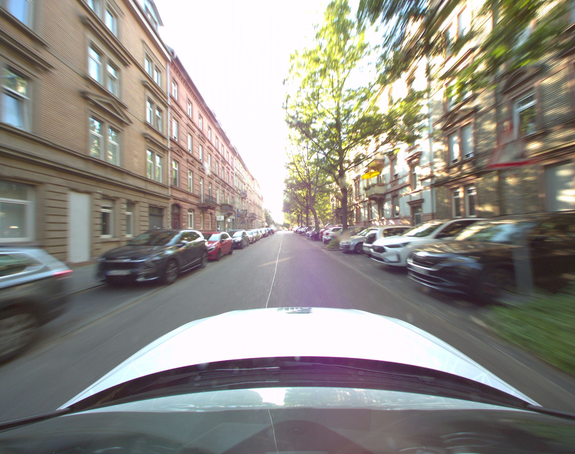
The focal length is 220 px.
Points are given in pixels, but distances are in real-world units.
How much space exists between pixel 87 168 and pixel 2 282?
9595mm

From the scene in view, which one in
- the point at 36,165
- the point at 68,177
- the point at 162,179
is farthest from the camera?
the point at 162,179

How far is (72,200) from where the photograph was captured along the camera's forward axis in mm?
9005

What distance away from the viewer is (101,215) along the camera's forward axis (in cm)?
1024

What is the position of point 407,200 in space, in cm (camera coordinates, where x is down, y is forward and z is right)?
(-218, 1920, 1031)

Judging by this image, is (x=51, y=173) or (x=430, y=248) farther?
(x=51, y=173)

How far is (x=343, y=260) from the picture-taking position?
9.69m

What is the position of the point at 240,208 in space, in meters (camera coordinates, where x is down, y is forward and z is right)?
(-3.46, 42.84, -10.24)

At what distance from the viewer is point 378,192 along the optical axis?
23198 mm

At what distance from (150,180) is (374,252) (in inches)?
563

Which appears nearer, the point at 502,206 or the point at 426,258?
the point at 426,258

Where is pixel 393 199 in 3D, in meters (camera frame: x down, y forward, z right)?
(-2.61, 22.05, 10.48)

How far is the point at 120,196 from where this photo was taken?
11489 mm

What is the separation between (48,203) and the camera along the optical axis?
797 centimetres

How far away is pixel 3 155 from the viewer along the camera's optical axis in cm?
670

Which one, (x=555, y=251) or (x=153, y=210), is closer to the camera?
(x=555, y=251)

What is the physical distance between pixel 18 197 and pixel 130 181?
5.09m

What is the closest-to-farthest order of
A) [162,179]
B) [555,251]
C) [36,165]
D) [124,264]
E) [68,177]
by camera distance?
[555,251] < [124,264] < [36,165] < [68,177] < [162,179]

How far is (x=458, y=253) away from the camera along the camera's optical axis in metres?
4.00

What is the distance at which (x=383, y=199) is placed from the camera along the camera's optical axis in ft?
78.9

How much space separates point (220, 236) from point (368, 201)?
71.8 feet

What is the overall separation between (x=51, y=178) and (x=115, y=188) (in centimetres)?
298

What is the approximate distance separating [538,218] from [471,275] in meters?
1.77
